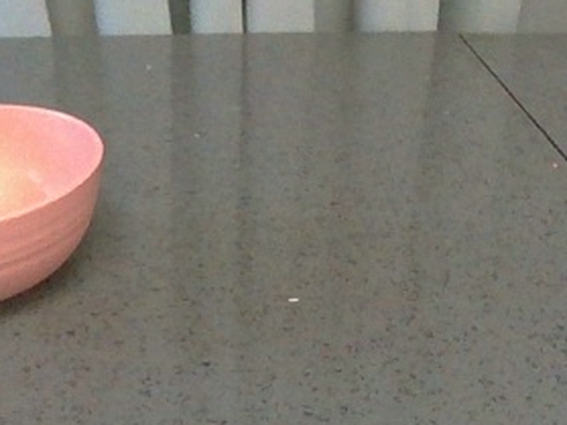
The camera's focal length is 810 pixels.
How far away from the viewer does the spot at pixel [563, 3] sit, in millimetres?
Close to 756 mm.
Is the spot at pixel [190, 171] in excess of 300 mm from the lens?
Yes.
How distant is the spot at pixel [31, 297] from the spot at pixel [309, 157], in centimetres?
Estimated: 20.0 cm.
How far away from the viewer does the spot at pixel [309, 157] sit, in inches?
19.1 in.
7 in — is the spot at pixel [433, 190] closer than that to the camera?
No.
